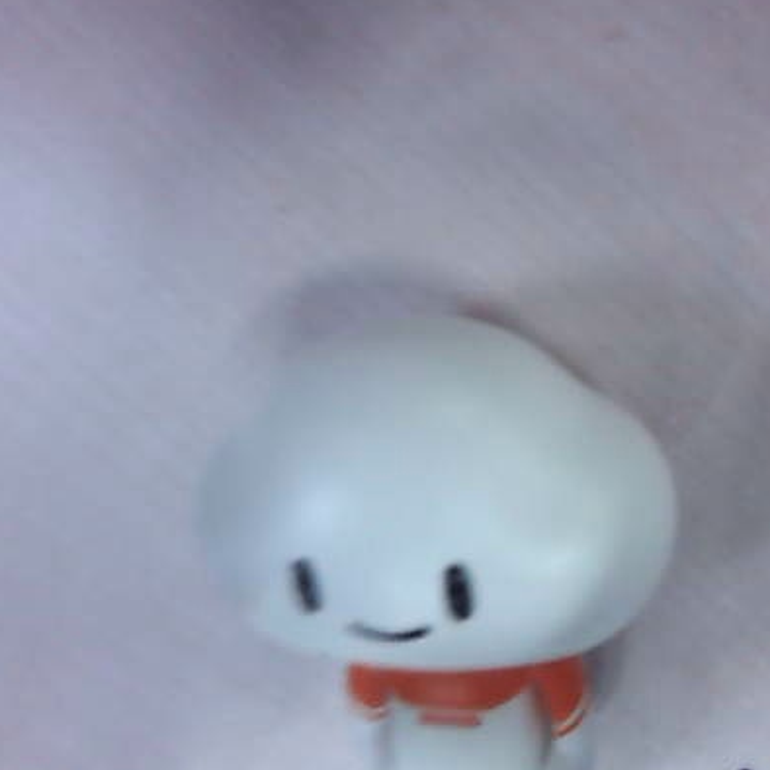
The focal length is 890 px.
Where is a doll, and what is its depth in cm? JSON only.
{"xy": [438, 503], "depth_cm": 9.3}
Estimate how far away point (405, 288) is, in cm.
12.4
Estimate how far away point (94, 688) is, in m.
0.16
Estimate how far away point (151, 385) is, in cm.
13.7
